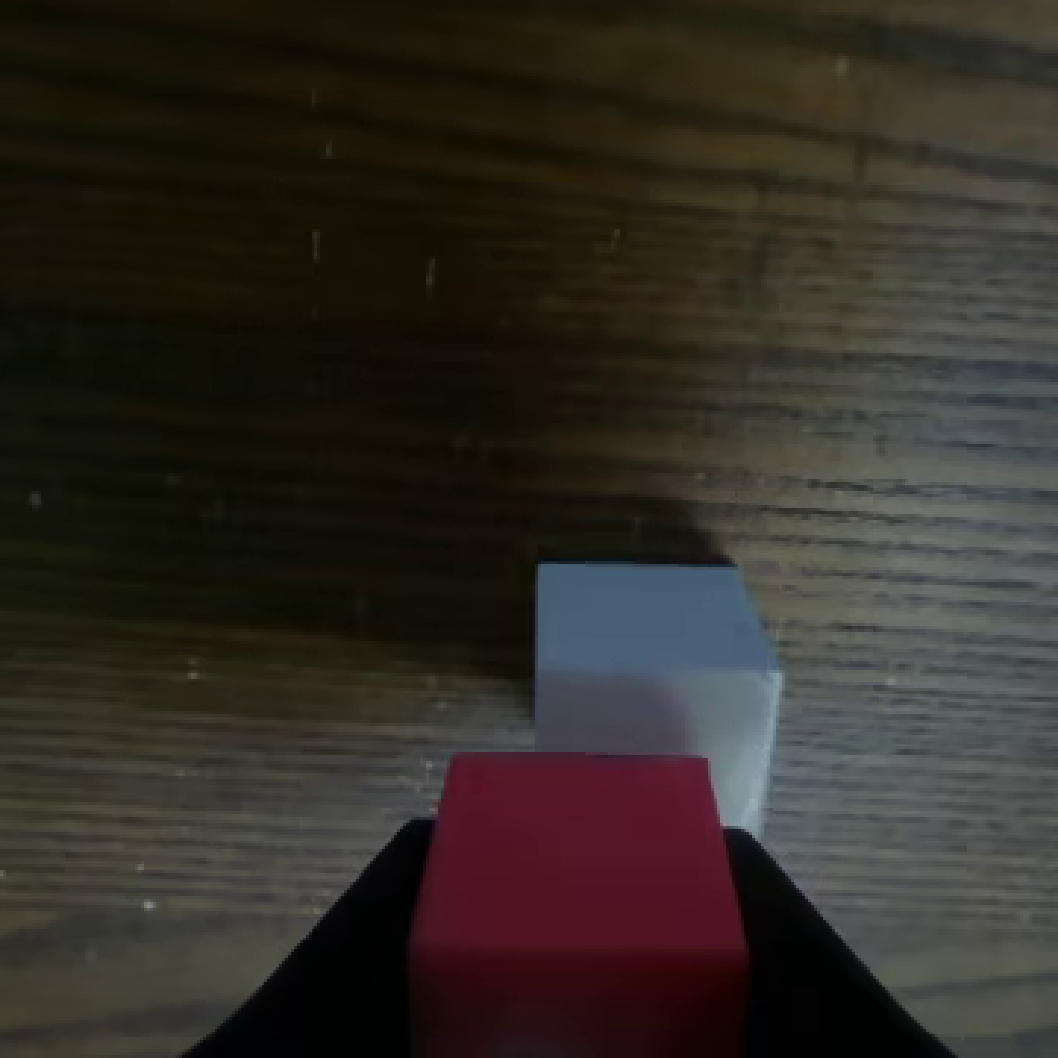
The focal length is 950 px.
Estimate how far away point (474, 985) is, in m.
0.07
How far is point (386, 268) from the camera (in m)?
0.11
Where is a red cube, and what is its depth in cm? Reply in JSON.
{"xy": [574, 941], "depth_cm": 7.2}
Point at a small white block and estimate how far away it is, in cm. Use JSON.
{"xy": [653, 671], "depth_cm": 9.7}
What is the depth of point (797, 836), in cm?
14.1
